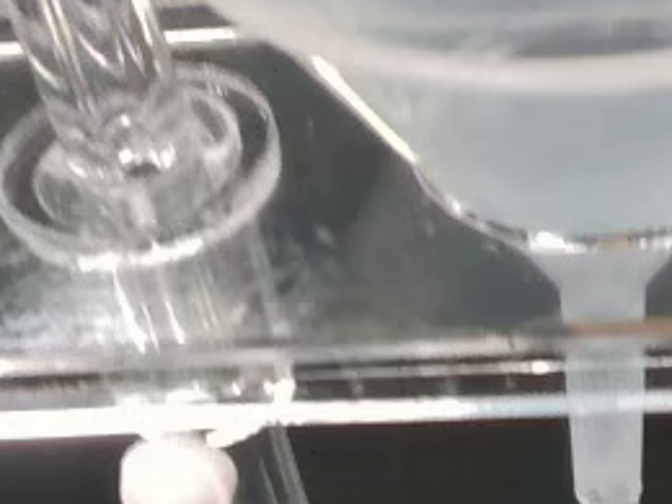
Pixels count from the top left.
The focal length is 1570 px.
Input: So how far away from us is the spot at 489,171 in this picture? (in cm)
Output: 15.6 cm.
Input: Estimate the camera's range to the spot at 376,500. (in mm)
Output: 378 mm.
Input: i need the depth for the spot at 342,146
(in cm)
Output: 18.7 cm.
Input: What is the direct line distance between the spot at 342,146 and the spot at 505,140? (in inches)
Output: 1.7 in.
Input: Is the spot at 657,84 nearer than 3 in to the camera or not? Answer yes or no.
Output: No.
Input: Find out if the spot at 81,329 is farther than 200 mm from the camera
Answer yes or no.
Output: No.
